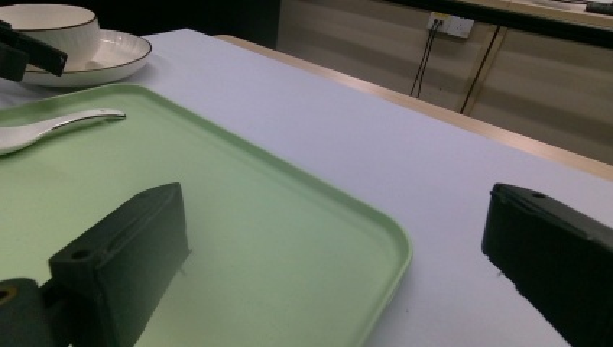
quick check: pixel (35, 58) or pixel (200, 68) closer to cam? Pixel (35, 58).
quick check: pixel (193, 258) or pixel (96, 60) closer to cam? Pixel (193, 258).
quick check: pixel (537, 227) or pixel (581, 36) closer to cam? Pixel (537, 227).
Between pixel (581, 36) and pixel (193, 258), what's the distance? Around 1138 millimeters.
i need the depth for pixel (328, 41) Around 1541 millimeters.
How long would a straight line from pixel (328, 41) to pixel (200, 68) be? Around 1209 millimeters.
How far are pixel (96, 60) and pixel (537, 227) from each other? Around 531 millimeters.
